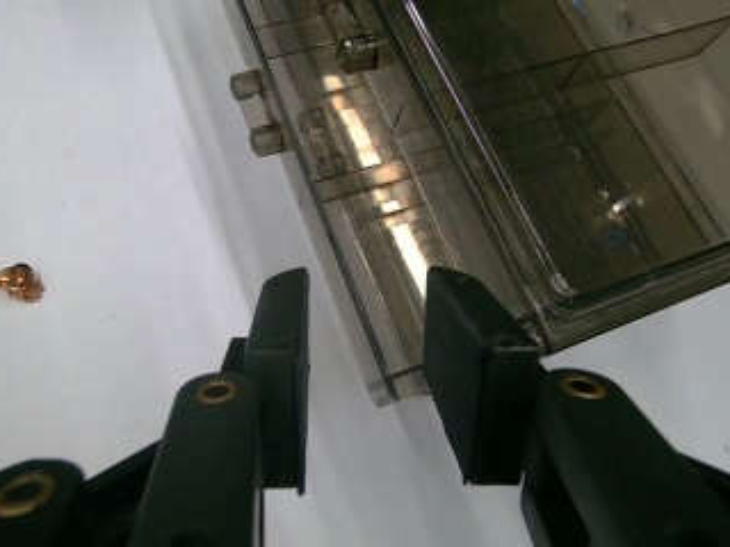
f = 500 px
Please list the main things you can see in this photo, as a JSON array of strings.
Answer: ["black gripper jaws", "tinted transparent plastic box", "small shiny copper-coloured object"]
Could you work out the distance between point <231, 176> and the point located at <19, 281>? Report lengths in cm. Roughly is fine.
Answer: They're about 10 cm apart.
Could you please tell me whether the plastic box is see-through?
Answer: Yes, the plastic box is see-through.
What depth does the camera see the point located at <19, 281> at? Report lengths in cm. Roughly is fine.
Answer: Looks like 19 cm.
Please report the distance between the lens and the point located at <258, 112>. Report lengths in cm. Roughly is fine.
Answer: Depth: 18 cm.
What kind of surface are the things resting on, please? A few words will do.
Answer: A plain white surface
